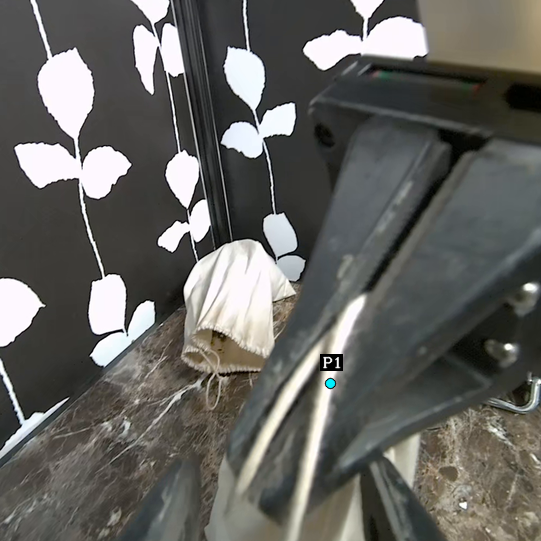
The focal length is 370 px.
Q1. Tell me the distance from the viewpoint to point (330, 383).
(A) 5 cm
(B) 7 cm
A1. (B) 7 cm

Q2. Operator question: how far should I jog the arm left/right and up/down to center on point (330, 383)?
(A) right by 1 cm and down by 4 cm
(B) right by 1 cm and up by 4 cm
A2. (B) right by 1 cm and up by 4 cm

